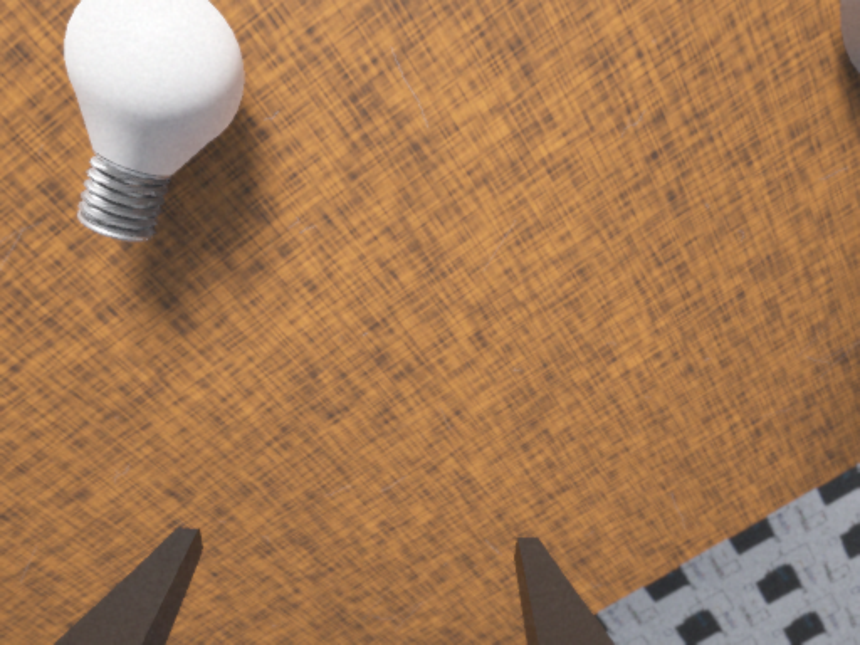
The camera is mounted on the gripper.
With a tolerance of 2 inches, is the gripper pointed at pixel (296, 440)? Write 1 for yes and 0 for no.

0

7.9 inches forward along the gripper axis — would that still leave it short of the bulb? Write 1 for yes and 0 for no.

0

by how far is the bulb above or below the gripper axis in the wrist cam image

up by 3.0 inches

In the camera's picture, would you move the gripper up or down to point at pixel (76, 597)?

down

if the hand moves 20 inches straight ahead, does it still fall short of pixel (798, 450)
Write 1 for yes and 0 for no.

0

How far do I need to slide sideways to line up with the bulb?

left by 2.7 inches

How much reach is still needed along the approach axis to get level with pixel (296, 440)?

approximately 5.9 inches

